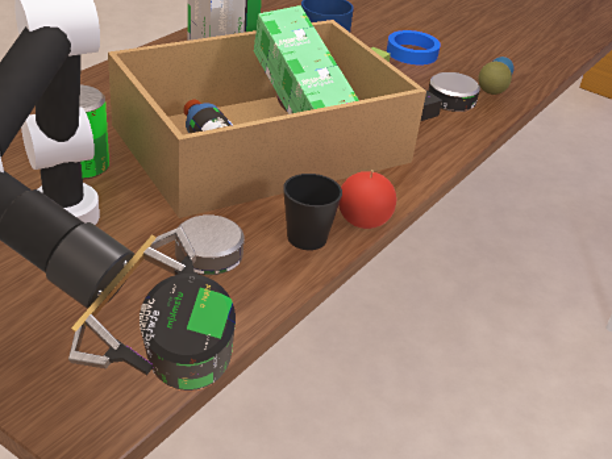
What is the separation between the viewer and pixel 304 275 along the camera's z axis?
1029 millimetres

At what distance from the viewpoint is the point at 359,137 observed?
3.880 feet

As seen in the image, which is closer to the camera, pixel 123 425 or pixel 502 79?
pixel 123 425

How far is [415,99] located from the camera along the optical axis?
1.195 meters

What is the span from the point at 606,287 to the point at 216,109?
5.211 ft

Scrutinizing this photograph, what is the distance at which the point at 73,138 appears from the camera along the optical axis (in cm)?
98.0

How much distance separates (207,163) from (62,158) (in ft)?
0.598

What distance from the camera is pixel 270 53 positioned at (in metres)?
1.220

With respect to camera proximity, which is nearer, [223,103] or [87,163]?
[87,163]

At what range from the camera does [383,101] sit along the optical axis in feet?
3.828

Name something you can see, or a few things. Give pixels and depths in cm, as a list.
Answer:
- can (454, 91): 139.6 cm
- jar (188, 330): 65.7 cm
- box (299, 62): 117.7 cm
- ball (495, 78): 143.9 cm

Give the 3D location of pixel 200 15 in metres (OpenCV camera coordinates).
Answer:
(-0.173, -0.352, 1.381)

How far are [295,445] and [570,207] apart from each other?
1.376 meters

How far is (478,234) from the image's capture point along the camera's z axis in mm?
2559

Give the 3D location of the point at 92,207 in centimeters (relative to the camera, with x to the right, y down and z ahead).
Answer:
(-26.9, -2.8, 104.7)

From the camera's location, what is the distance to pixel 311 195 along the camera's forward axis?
1.086 m

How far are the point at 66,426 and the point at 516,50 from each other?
3.893 ft

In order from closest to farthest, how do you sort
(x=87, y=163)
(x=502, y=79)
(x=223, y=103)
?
(x=87, y=163), (x=223, y=103), (x=502, y=79)
